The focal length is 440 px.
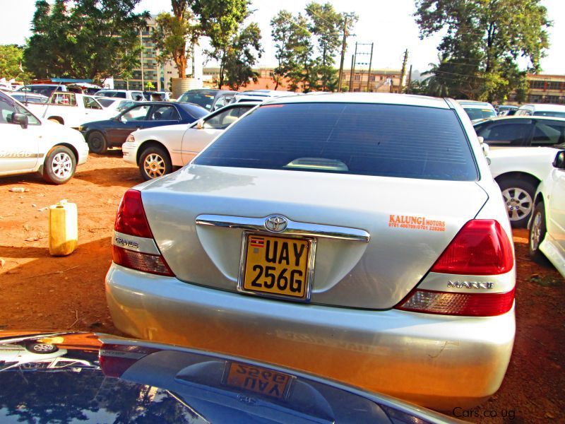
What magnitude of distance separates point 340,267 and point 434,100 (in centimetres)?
186

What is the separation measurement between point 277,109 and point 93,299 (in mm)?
2233

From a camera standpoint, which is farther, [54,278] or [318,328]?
[54,278]

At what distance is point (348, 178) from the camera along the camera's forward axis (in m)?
2.14

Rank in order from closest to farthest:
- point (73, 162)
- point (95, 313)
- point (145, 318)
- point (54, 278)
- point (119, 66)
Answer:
point (145, 318) < point (95, 313) < point (54, 278) < point (73, 162) < point (119, 66)

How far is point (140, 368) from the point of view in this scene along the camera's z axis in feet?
4.14

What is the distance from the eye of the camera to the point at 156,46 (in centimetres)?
3203

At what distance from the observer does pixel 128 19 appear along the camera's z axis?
3728 centimetres

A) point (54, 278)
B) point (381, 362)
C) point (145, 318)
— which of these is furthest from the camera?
point (54, 278)

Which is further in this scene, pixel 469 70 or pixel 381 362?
pixel 469 70

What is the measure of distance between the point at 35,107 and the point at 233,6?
19.8 metres

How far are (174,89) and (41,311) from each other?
97.4 ft

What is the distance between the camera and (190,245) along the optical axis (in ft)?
6.48

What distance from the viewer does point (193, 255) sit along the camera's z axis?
1972 mm

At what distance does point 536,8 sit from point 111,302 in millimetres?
52257

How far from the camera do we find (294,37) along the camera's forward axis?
5516cm

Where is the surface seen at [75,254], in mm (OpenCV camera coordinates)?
(-2267, 461, 4789)

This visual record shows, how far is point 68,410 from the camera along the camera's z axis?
1009 millimetres

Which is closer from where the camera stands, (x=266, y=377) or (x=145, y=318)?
(x=266, y=377)

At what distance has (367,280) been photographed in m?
1.77

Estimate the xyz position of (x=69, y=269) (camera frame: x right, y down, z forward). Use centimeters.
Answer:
(-212, 57, 435)

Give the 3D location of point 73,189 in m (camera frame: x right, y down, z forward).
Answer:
(-3.88, -0.43, 8.09)

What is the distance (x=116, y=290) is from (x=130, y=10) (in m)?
40.9
